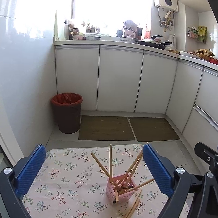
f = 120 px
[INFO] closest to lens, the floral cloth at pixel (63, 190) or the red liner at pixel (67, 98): The floral cloth.
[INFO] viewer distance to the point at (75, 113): 96.8 cm.
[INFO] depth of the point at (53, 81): 100.1 cm.
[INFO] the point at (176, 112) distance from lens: 114.4 cm.
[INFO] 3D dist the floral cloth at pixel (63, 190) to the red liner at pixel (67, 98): 86.2 cm.
